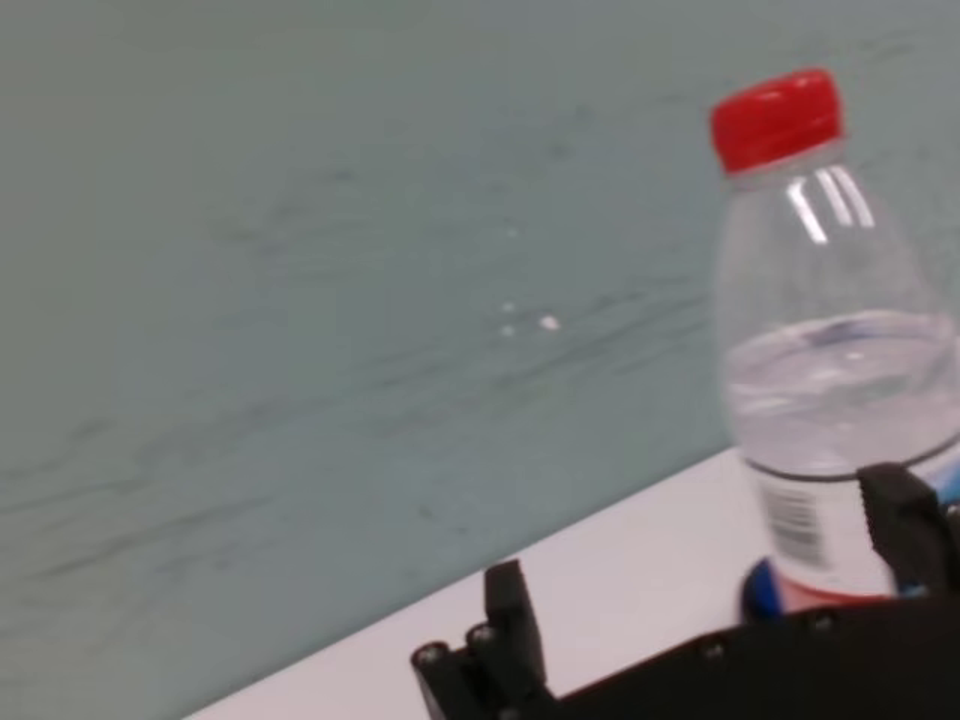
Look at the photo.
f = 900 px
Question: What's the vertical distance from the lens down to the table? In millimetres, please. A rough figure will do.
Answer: 248

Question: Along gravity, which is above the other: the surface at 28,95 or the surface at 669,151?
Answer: surface at 28,95

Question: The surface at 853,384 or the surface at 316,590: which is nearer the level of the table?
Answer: surface at 316,590

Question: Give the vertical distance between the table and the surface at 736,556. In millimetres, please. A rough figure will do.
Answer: 0

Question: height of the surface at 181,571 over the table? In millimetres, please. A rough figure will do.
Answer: 74

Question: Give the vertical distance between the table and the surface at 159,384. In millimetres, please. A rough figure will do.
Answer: 170

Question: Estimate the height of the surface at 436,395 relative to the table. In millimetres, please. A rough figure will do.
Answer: 108

